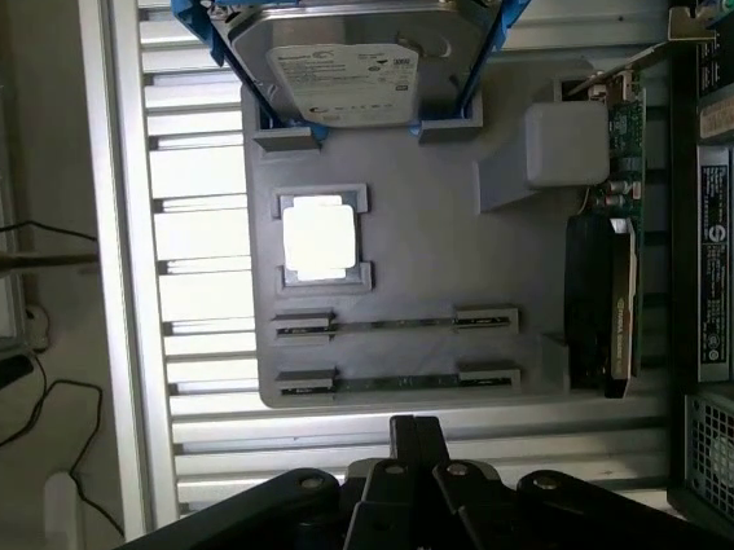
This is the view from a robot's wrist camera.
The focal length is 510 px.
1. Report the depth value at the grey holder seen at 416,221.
31.4cm
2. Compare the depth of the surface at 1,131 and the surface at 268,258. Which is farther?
the surface at 1,131
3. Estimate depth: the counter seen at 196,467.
33.5cm
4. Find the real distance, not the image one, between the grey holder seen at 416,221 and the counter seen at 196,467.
21.6cm
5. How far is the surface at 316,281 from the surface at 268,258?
3.5cm
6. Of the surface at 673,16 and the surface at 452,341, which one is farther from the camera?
the surface at 452,341
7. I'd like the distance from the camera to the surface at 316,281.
30.8cm
